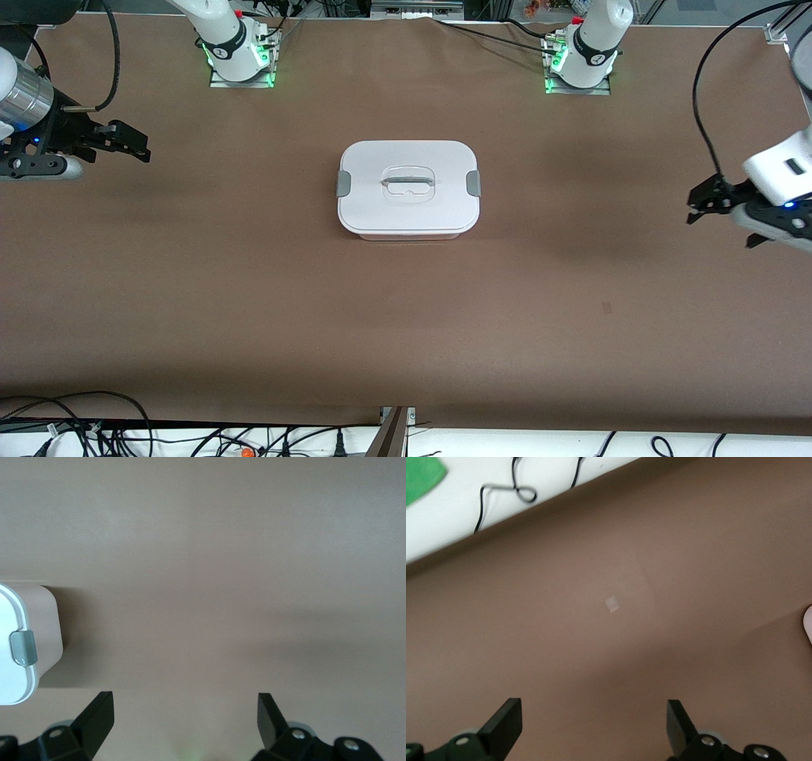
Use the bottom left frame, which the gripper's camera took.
The clip located at (23, 648): how long?
[A] 13 cm [B] 6 cm
[B]
